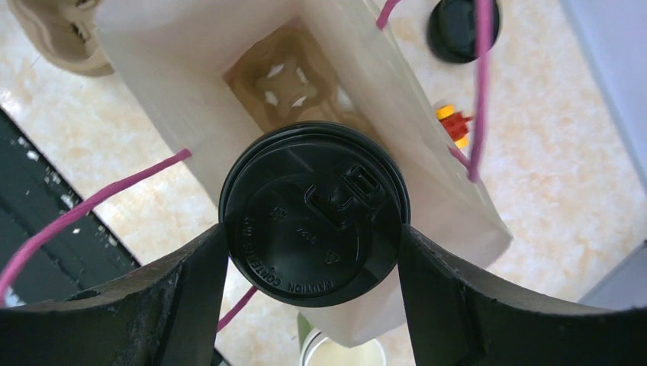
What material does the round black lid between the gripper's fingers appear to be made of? The round black lid appears to be made of plastic.
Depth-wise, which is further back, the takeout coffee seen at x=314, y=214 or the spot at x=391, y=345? The spot at x=391, y=345
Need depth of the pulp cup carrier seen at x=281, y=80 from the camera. Around 394 mm
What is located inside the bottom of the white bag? A brown moulded carrier is located inside the bottom of the white bag.
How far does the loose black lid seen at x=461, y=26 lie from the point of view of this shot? Around 428 mm
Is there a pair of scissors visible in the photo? No, there is no pair of scissors visible in the photo.
